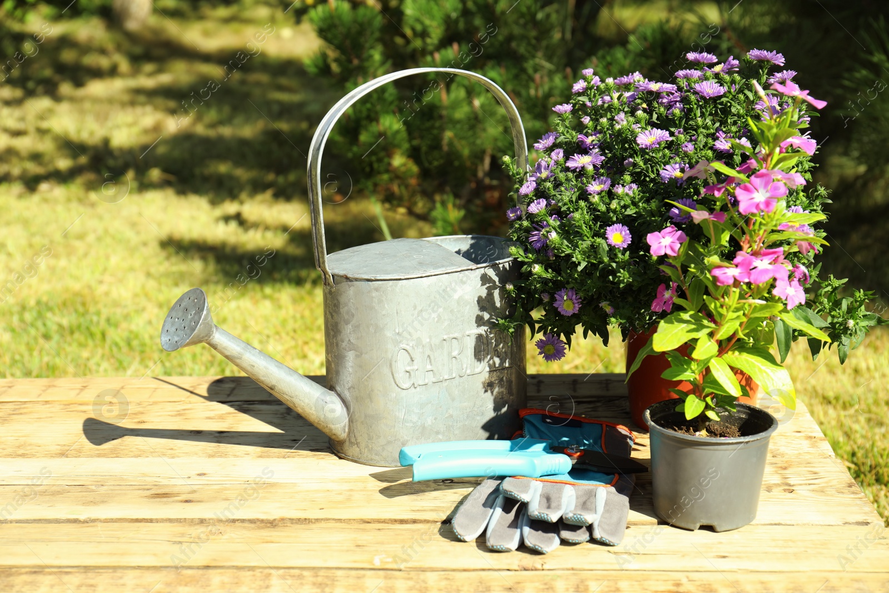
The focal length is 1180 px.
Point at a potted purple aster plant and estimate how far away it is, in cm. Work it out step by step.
Pixel: (658, 199)
Edge pixels: (511, 290), (810, 138)
Apparent size = sqrt((810 - 511)^2 + (290 - 138)^2) = 335 px
Real size: about 31.3 cm
Distance from the camera = focal length * real size / apparent size = 1180 * 31.3 / 335 = 110.3 cm
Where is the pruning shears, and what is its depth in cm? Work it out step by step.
Pixel: (509, 459)
Edge pixels: (398, 458), (647, 468)
Apparent size = sqrt((647 - 398)^2 + (468 - 458)^2) = 249 px
Real size: about 23.0 cm
Distance from the camera = focal length * real size / apparent size = 1180 * 23.0 / 249 = 109.0 cm
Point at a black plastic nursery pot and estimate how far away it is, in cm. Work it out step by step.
Pixel: (709, 468)
Edge pixels: (655, 493), (776, 428)
Apparent size = sqrt((776 - 655)^2 + (493 - 428)^2) = 137 px
Real size: about 11.9 cm
Distance from the camera = focal length * real size / apparent size = 1180 * 11.9 / 137 = 102.5 cm
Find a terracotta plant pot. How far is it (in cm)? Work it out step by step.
Pixel: (659, 386)
Edge pixels: (630, 376), (758, 390)
Apparent size = sqrt((758 - 630)^2 + (390 - 376)^2) = 129 px
Real size: about 12.9 cm
Distance from the camera = focal length * real size / apparent size = 1180 * 12.9 / 129 = 118.0 cm
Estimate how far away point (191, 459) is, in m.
1.182
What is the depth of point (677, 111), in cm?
109.1
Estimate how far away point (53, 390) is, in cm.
134.3
